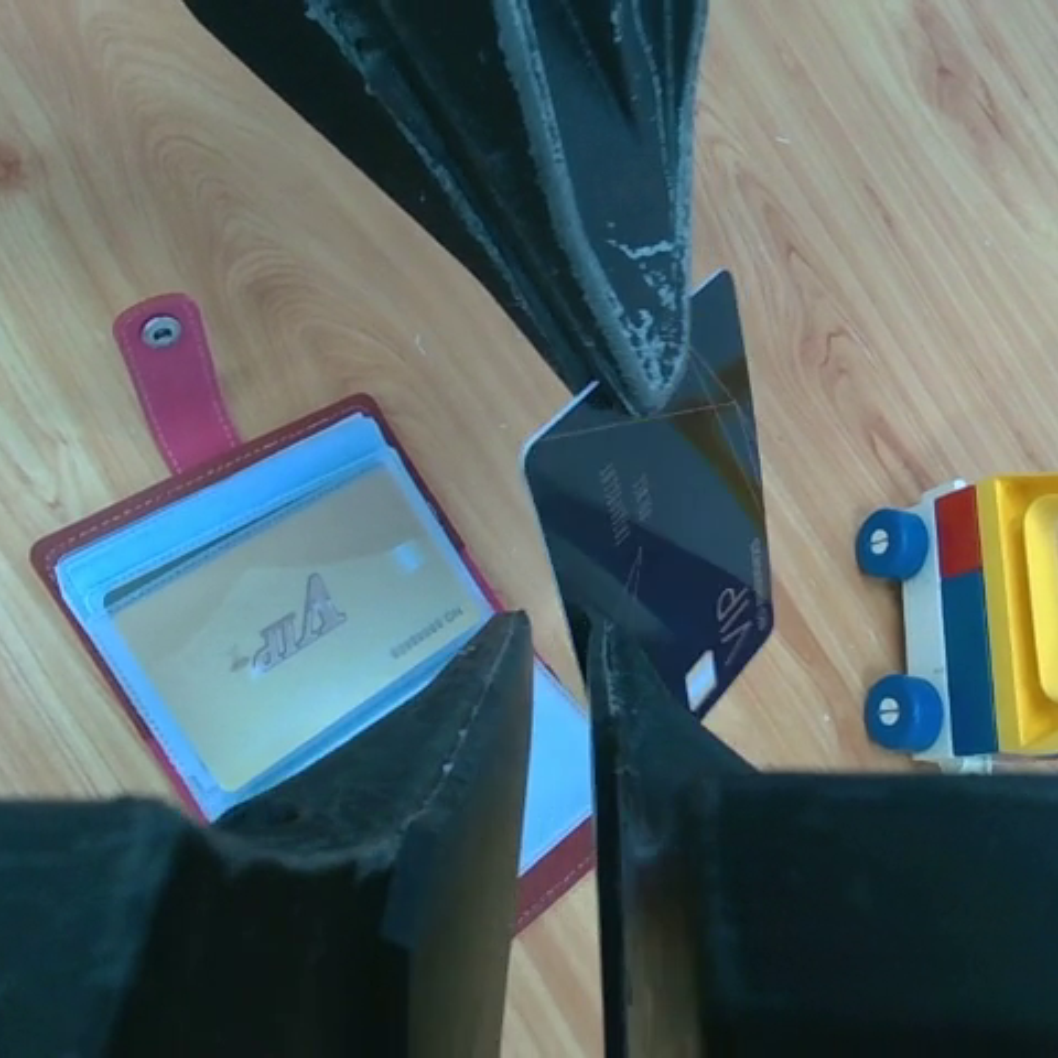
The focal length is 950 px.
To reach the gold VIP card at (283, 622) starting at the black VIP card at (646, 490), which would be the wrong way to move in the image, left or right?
right

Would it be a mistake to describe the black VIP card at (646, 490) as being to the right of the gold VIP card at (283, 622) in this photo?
no

